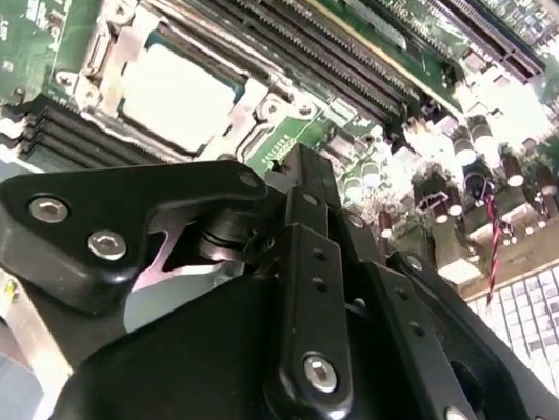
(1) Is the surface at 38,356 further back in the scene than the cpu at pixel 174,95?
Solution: no
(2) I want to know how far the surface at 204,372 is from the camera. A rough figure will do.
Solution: 6 cm
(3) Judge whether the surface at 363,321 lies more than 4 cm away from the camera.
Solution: yes
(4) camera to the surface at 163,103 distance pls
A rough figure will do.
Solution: 18 cm
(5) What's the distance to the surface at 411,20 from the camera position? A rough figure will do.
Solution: 15 cm
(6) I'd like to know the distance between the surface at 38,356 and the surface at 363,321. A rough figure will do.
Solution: 6 cm
